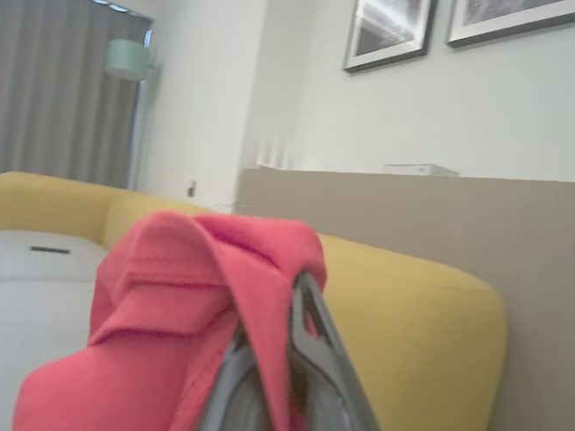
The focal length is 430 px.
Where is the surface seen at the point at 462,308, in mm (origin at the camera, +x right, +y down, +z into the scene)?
(316, 168, 757)

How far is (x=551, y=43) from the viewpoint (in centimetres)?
119.0

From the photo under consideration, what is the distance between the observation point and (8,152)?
10.337 ft

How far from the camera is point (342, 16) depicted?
6.490ft

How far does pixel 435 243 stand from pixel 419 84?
2.394 feet

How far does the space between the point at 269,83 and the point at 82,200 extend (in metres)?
1.40

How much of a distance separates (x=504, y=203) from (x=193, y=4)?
8.365 ft

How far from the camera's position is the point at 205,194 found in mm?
2240

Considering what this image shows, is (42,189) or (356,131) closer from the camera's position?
(356,131)

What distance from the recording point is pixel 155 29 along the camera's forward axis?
3.56 metres

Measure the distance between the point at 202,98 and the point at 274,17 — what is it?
66.3cm

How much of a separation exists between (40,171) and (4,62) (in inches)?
31.74

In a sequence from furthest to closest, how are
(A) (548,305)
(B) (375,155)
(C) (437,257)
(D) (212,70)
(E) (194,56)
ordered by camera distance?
(E) (194,56) > (D) (212,70) > (B) (375,155) > (C) (437,257) > (A) (548,305)

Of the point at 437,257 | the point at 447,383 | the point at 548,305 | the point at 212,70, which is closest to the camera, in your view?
the point at 447,383

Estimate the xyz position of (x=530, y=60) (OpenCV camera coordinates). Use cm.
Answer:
(68.9, -44.0, 123.0)

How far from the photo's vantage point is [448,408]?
2.462 ft

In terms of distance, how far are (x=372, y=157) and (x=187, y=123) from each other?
1.35 m

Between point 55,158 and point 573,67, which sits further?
point 55,158

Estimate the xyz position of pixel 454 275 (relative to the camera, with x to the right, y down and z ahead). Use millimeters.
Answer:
(321, 115, 810)

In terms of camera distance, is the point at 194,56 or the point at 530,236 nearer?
the point at 530,236

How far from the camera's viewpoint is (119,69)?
3.05 meters

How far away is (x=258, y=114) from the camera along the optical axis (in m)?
2.01

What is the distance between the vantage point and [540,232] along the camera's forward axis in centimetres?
86.7
